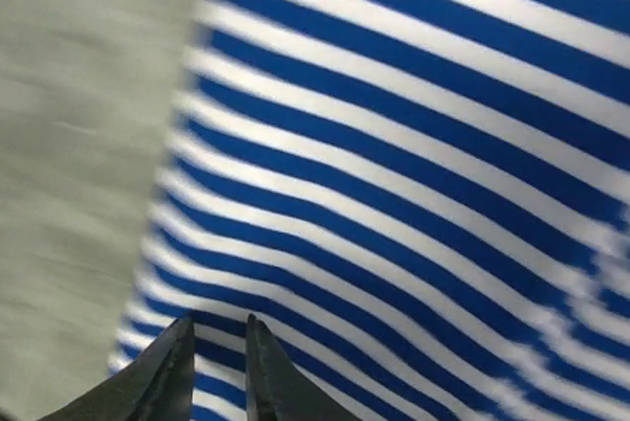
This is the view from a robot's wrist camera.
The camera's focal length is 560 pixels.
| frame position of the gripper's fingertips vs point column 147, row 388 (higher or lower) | higher |
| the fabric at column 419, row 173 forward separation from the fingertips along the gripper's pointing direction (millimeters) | 12 |
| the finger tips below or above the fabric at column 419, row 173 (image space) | below |
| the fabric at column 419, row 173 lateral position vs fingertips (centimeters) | 4.5 right |
